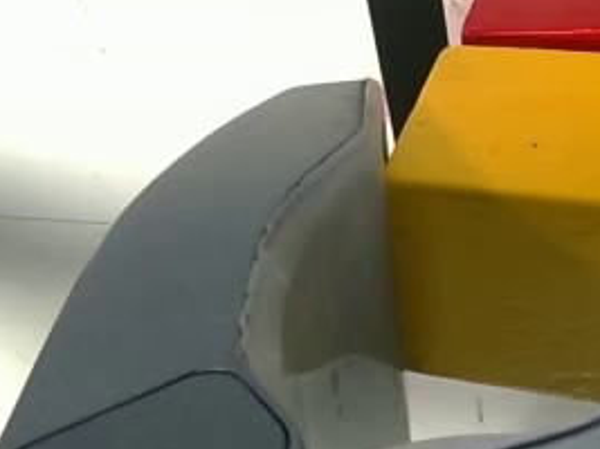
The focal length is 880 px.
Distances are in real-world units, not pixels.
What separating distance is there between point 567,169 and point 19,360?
0.958 ft

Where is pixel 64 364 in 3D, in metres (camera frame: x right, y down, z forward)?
(-0.021, 0.013, 0.083)

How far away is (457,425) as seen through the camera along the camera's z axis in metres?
0.284

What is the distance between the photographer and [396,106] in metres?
0.219

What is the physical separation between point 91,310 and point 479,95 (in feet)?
0.226

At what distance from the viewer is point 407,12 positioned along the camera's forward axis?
20.1cm

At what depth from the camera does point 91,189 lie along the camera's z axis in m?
0.279

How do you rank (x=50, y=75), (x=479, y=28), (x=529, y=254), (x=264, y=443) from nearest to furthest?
(x=264, y=443) < (x=529, y=254) < (x=479, y=28) < (x=50, y=75)

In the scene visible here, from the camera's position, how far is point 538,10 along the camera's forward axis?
156 millimetres

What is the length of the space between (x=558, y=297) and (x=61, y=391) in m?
0.066

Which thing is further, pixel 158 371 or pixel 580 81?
pixel 580 81

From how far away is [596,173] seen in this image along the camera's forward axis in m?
0.111

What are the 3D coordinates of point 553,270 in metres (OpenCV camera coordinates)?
(0.034, 0.006, 0.114)

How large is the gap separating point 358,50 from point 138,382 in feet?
0.483

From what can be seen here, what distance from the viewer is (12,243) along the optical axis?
1.020 ft

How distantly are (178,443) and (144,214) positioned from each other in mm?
33

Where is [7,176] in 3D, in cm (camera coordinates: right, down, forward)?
(-9.2, -1.6, 28.8)

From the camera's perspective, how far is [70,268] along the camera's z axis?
1.011 ft

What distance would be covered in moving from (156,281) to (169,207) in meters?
0.012

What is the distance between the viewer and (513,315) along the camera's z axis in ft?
0.394

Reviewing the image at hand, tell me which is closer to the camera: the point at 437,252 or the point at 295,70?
the point at 437,252

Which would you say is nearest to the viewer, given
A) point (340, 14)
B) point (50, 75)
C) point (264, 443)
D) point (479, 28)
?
point (264, 443)

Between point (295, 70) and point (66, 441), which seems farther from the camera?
point (295, 70)
